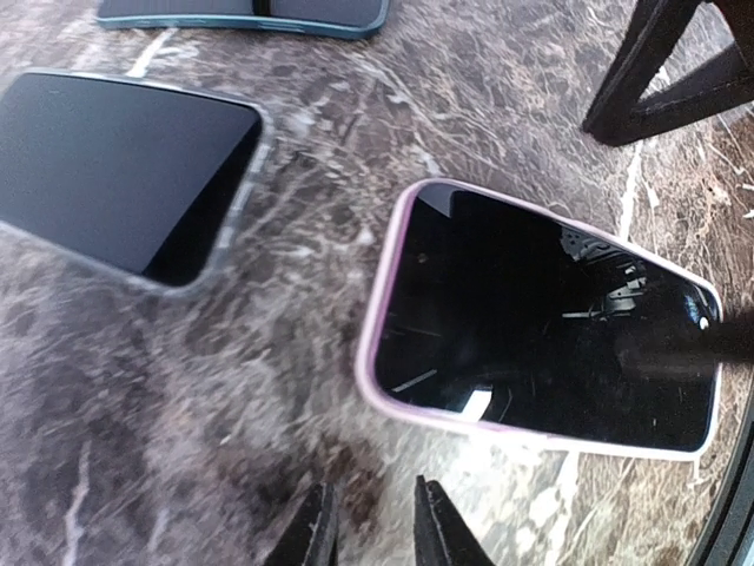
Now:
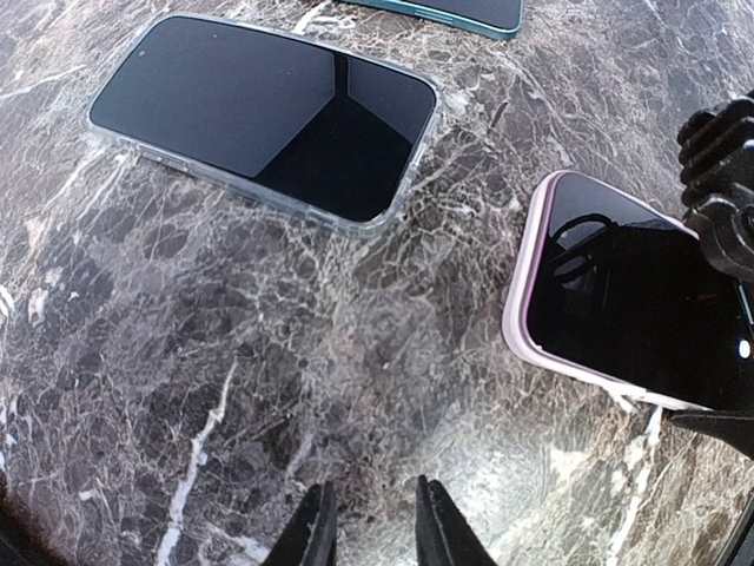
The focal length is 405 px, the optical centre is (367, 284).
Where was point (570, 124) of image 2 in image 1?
[443, 126]
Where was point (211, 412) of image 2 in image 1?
[76, 488]
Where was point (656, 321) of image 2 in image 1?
[555, 360]
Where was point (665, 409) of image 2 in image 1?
[582, 454]
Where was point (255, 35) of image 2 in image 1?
[89, 85]
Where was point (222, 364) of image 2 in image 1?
[77, 442]
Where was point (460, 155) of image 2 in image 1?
[299, 186]
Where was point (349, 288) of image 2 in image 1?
[181, 357]
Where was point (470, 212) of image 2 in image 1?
[309, 255]
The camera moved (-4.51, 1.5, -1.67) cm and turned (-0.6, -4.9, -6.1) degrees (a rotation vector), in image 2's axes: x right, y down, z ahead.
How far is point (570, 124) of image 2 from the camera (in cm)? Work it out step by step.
Same point in image 1: (443, 126)
Lens distortion: too large to triangulate
Estimated depth ~ 15.9 cm
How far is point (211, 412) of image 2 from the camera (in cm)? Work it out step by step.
Same point in image 1: (76, 488)
Lens distortion: too large to triangulate
Estimated depth ~ 12.9 cm
